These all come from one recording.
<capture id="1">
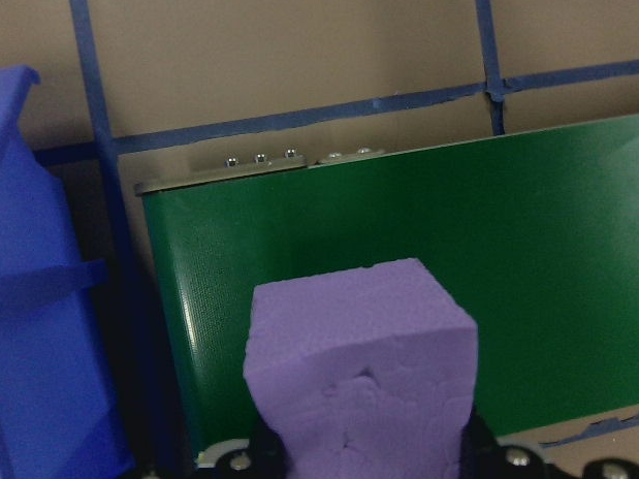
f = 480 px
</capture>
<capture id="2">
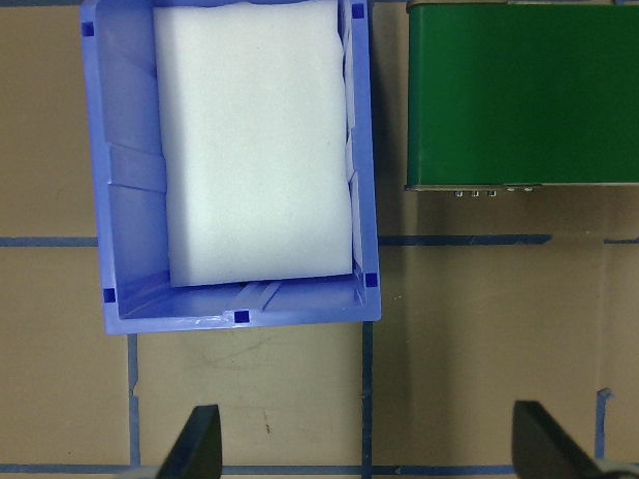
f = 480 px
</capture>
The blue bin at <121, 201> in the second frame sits 14.1 inches from the camera.
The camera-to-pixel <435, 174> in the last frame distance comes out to 15.7 inches.
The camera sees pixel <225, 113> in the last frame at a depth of 17.2 inches.
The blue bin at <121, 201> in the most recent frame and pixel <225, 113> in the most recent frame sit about 5.2 inches from each other.
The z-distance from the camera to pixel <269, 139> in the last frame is 17.2 inches.
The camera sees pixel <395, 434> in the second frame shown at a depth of 19.0 inches.
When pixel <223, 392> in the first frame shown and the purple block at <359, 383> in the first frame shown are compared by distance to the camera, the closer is the purple block at <359, 383> in the first frame shown.
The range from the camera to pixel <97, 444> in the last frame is 19.5 inches.
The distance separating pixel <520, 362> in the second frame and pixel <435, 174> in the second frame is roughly 8.6 inches.
